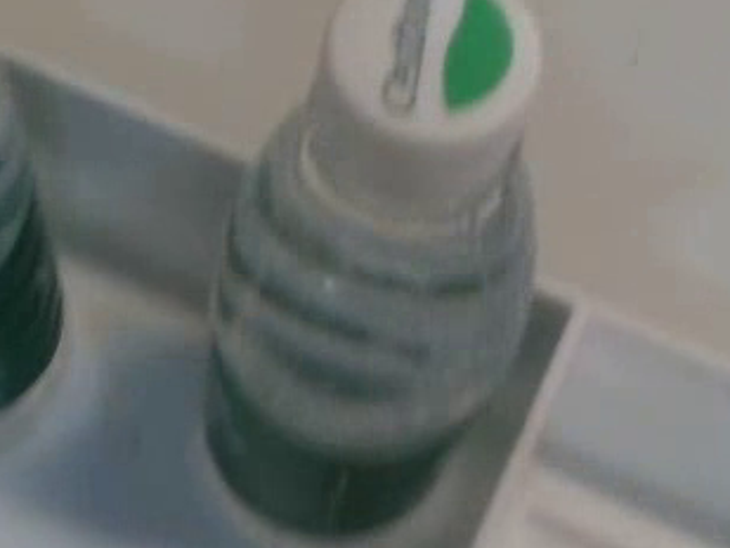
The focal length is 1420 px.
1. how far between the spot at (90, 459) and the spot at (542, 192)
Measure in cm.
15.4 cm
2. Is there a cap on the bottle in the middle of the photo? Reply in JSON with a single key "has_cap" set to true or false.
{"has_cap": true}
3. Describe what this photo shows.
A clear, ridged bottle with a pale cap and a dark green lower part stands in a light-coloured tray or box. Part of a similar dark green object is visible at the left edge. The surface beyond the tray is a plain beige, and the whole picture is a little blurry.
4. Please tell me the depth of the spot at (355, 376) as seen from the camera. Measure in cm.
26.7 cm
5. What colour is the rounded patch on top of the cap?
The rounded patch on top of the cap is green.
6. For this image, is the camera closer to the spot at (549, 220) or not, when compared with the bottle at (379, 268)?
nope
